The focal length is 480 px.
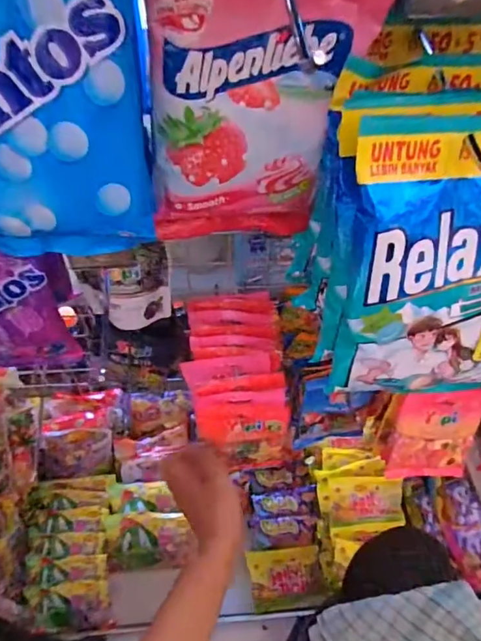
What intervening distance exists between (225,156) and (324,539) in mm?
665

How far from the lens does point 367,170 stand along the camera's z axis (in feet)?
0.888

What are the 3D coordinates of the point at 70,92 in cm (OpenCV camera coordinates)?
(-8.5, -11.3, 24.5)

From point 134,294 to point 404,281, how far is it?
31.5 cm

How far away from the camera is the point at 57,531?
78.0 centimetres

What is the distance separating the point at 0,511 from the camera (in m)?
0.678

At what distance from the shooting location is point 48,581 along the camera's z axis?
72.1cm

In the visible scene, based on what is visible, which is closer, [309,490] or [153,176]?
[153,176]

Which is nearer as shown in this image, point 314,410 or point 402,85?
point 402,85

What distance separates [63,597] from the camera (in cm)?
71.8

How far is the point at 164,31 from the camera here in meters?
0.271

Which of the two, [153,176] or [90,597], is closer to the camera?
[153,176]

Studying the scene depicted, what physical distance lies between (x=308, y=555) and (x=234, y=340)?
449 millimetres

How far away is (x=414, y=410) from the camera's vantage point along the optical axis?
1.872ft

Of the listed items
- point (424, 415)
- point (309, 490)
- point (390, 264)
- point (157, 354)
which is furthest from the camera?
point (309, 490)

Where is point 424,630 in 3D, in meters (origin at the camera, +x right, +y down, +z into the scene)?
(0.139, 0.235, 0.350)

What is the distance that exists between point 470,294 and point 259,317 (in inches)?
13.66

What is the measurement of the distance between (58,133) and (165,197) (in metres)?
0.106

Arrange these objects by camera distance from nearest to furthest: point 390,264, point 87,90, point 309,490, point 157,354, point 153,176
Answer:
point 87,90, point 390,264, point 153,176, point 157,354, point 309,490

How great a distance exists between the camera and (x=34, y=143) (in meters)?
0.257

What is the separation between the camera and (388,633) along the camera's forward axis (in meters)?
0.360

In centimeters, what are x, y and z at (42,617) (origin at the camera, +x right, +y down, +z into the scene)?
(-29.8, 44.9, 69.4)

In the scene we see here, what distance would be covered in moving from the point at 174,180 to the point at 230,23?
0.333ft
